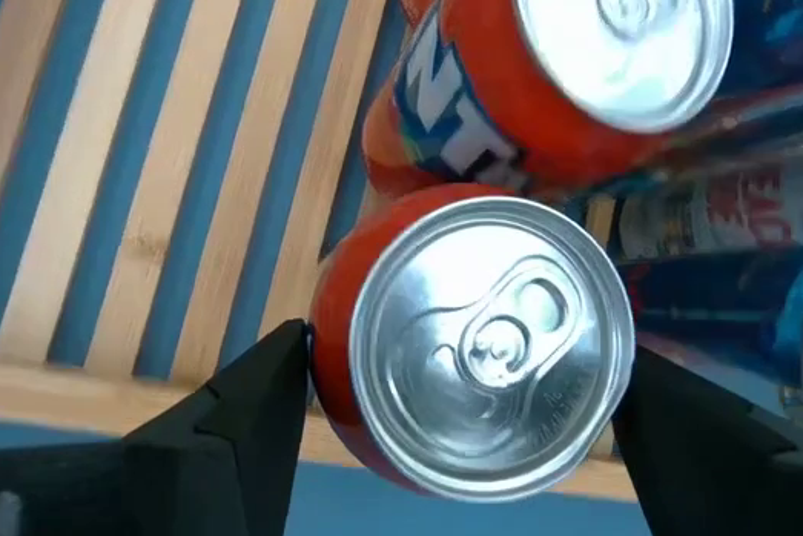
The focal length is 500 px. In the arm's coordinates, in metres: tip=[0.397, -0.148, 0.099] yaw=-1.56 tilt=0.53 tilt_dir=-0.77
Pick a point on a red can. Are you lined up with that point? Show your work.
Red can: pixel (470, 341)
Going straight down, the gripper lands at: (473, 361)
Gap right in the picture: about -0.012 m
Gap up in the picture: about 0.007 m
Picture right, in the arm's axes = (cos(yaw), sin(yaw)) = (cos(-1.56), sin(-1.56)) = (0.011, -1.000)
Picture up, in the arm's axes = (-sin(yaw), cos(yaw)) = (1.000, 0.011)
Move = gap right * picture right + gap up * picture up = -0.012 * (0.011, -1.000) + 0.007 * (1.000, 0.011) = (0.007, 0.012) m
Target = tip + move = (0.397, -0.148) + (0.007, 0.012) = (0.404, -0.136) m
Length of the move = sqrt(0.007^2 + 0.012^2) = 0.014 m
Lined up (within 0.02 m)? 0.014 < 0.02, so yes
